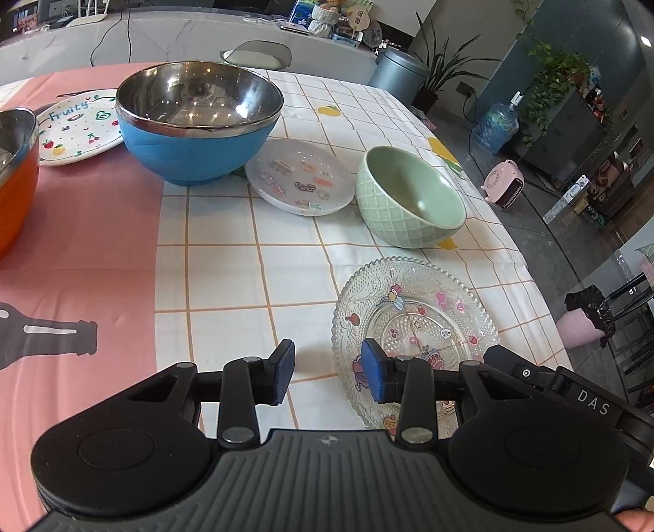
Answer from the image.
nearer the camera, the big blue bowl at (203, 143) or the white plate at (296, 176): the big blue bowl
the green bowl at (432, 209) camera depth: 26 centimeters
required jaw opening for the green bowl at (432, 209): 8 centimeters
